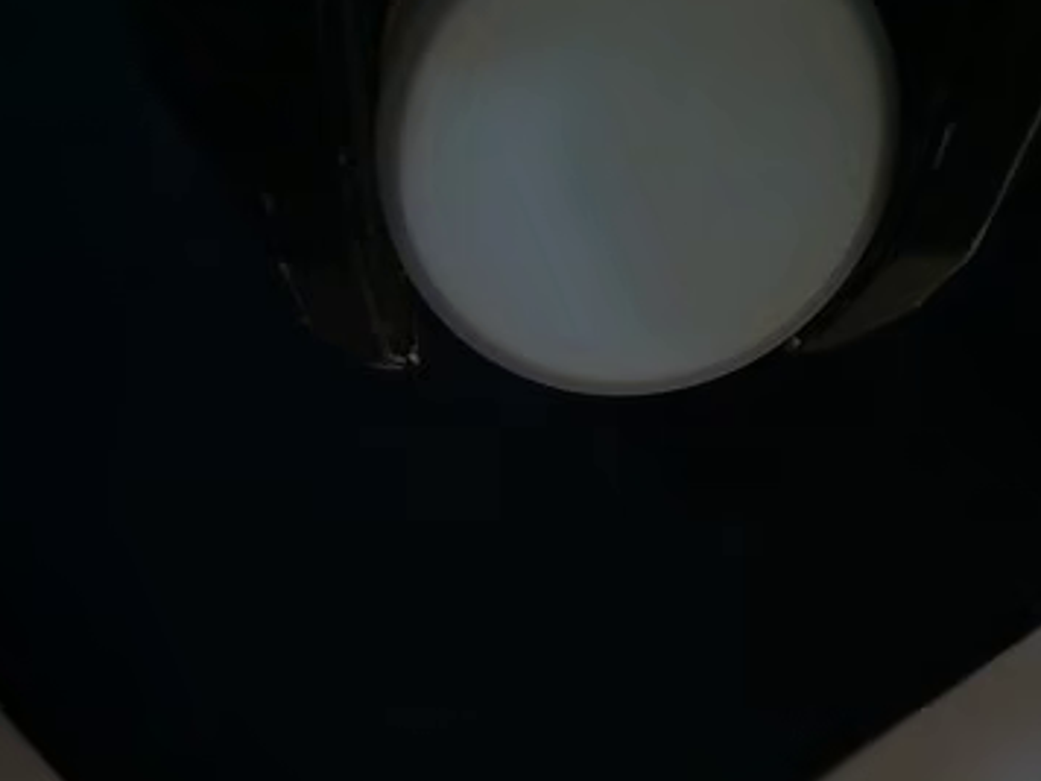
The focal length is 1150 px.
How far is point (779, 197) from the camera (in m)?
0.077
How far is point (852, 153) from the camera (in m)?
0.075
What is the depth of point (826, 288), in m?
0.080
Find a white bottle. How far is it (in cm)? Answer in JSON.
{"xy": [633, 136], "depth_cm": 7.4}
